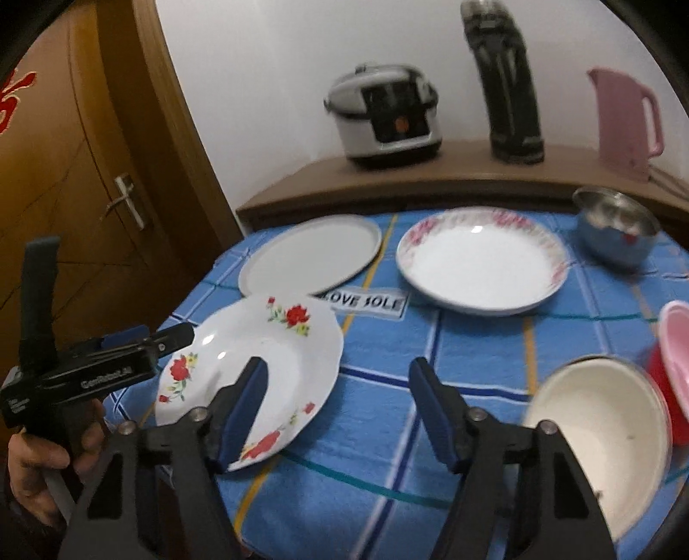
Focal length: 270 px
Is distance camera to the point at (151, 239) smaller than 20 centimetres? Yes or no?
no
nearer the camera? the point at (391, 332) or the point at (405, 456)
point at (405, 456)
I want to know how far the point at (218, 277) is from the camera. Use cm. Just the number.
39.6
